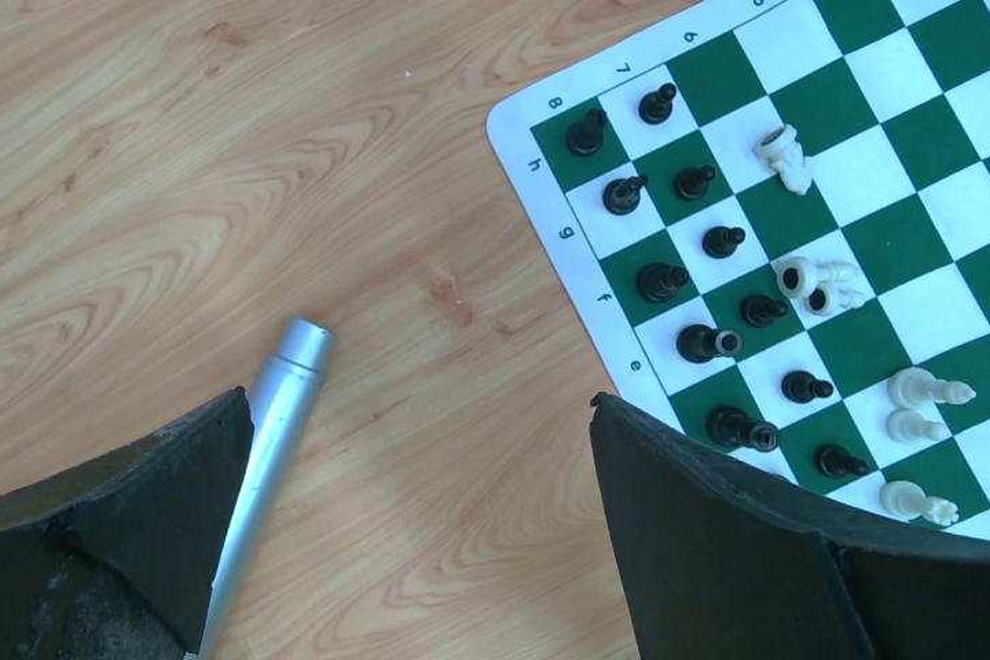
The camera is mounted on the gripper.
- TCP lateral offset to the board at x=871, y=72: 0.217m right
- end effector approach offset of the board: 0.200m
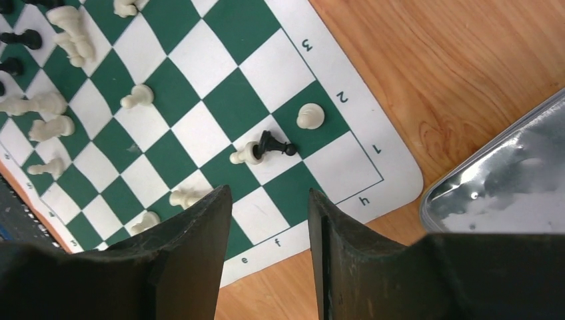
- TCP lateral offset to the board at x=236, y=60: 0.022m left
- end effector approach offset of the board: 0.084m
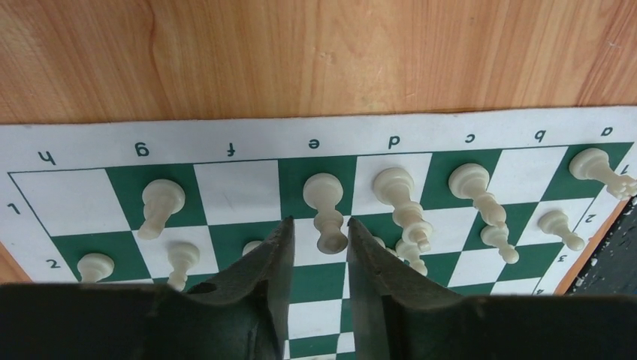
- TCP lateral offset to the board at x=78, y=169: 0.104m left
- end effector approach offset of the board: 0.010m
